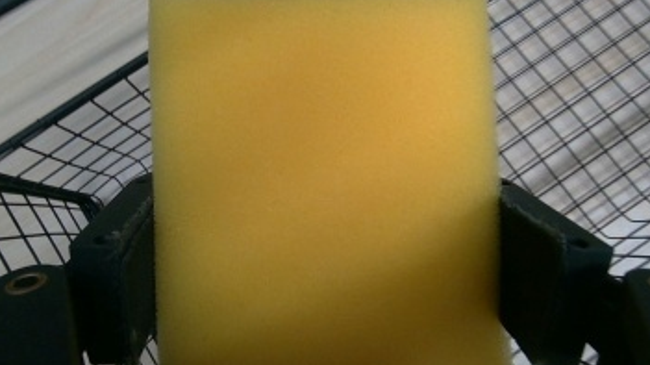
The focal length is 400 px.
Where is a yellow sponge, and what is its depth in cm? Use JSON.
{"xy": [319, 188], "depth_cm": 7.6}
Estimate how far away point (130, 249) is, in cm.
6.9
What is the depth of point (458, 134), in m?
0.078
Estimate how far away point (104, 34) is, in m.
0.210
